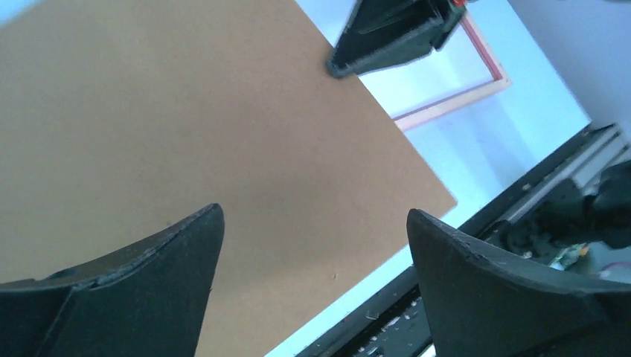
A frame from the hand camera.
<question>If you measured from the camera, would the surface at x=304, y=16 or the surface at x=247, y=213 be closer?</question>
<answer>the surface at x=247, y=213</answer>
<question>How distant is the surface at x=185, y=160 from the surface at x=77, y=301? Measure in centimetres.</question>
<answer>14.9 cm</answer>
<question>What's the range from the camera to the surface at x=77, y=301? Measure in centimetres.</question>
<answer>6.0 cm</answer>
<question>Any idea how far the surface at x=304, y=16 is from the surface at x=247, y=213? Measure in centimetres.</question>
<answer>15.2 cm</answer>
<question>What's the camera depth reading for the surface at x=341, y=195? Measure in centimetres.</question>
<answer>20.8 cm</answer>
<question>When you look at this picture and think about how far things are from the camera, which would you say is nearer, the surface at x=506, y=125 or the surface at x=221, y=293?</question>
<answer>the surface at x=221, y=293</answer>
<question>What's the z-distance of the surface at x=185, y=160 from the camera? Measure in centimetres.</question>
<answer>20.0 cm</answer>
